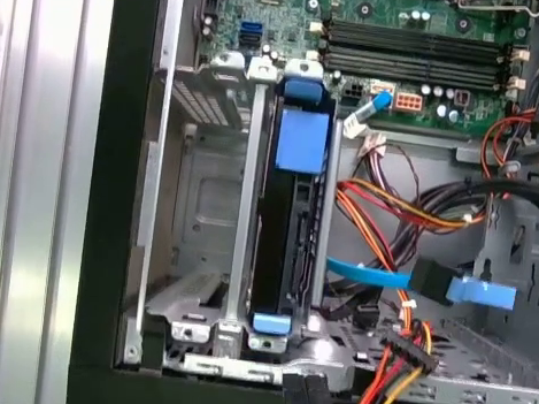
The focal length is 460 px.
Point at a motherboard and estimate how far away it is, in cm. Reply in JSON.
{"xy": [359, 5], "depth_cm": 34.0}
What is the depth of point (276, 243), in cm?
20.9
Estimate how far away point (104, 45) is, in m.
0.360
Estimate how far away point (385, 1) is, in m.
0.341
